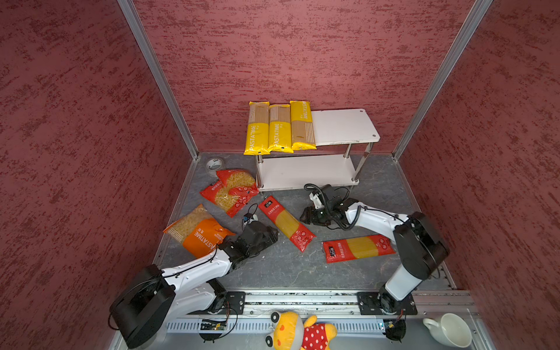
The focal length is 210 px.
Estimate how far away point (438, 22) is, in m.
0.765
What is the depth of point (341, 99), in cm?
98.8
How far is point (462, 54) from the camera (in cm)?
81.4
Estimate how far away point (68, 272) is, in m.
0.546
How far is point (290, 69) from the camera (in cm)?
87.9
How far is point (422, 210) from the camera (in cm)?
105.1
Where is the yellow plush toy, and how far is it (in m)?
(289, 331), 0.642 m
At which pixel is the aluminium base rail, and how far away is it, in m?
(243, 325), 0.715 m
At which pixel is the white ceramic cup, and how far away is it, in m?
(451, 330), 0.690 m
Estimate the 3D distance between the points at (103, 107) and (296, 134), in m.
0.613
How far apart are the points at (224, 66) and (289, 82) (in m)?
0.281
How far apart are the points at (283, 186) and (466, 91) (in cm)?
81.1
